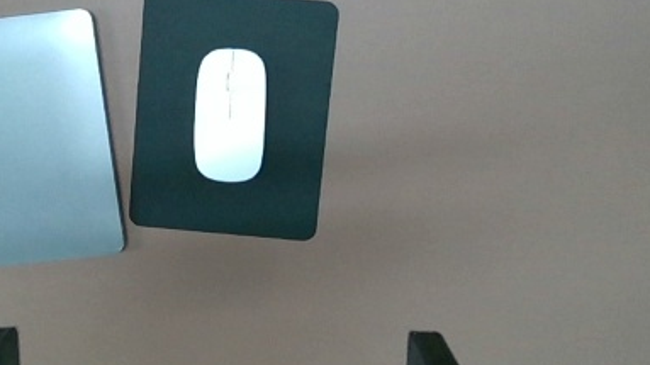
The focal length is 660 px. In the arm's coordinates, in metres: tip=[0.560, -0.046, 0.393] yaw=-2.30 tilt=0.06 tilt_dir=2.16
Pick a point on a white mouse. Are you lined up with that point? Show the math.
White mouse: pixel (229, 90)
Going straight down, the gripper lands at: (251, 104)
Gap right in the picture ≈ -0.018 m
Gap up in the picture ≈ 0.012 m
Picture right, in the arm's axes = (cos(yaw), sin(yaw)) = (cos(-2.30), sin(-2.30)) = (-0.666, -0.746)
Picture up, in the arm's axes = (-sin(yaw), cos(yaw)) = (0.746, -0.666)
Move = gap right × picture right + gap up × picture up = -0.018 × (-0.666, -0.746) + 0.012 × (0.746, -0.666) = (0.021, 0.005) m
Goal = tip + move = (0.560, -0.046) + (0.021, 0.005) = (0.581, -0.041) m
Length of the move = √(0.021² + 0.005²) = 0.022 m
Lined up (within 0.02 m)? 0.022 ≥ 0.02, so no
